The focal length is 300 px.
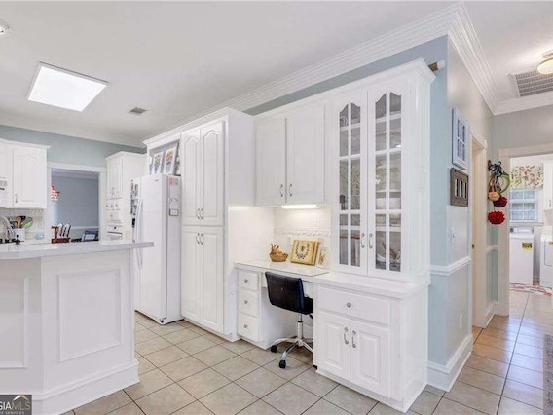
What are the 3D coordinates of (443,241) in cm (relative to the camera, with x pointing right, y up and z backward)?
(127, -26, -226)

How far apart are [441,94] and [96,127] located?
16.6 ft

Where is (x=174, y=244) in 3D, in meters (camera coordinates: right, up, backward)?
(-1.22, -0.44, -3.63)

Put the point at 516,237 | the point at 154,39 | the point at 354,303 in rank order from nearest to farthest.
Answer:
the point at 354,303
the point at 154,39
the point at 516,237

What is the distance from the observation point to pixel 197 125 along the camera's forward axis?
351 centimetres

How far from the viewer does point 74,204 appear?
8366 mm

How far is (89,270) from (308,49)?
2.52m

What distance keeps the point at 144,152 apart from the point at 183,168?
286cm

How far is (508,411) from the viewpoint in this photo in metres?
1.95

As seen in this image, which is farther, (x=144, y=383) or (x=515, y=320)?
(x=515, y=320)

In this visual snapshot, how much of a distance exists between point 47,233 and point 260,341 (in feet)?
13.2

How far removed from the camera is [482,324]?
343 cm

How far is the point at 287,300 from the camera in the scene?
252 cm

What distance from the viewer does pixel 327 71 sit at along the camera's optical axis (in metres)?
2.98

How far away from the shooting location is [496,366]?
2.54m

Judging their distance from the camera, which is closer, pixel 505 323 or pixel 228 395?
pixel 228 395

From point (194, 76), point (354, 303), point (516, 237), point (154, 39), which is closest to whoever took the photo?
point (354, 303)

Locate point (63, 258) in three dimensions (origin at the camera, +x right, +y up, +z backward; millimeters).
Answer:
(-1396, -336, -1996)

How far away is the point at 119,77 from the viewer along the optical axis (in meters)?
3.27

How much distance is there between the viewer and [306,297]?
8.32 feet

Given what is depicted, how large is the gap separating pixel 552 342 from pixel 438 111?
8.99 ft

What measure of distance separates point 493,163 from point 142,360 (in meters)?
4.62

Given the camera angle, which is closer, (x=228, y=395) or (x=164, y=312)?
(x=228, y=395)
